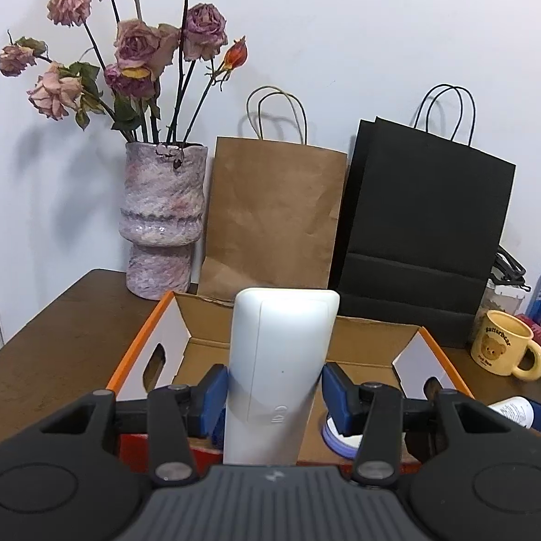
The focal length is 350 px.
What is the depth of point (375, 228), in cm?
47.5
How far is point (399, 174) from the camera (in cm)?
44.9
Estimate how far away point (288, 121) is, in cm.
52.1
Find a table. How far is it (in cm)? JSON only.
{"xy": [47, 347], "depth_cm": 35.8}
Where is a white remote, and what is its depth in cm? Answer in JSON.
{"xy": [280, 375], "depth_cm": 13.3}
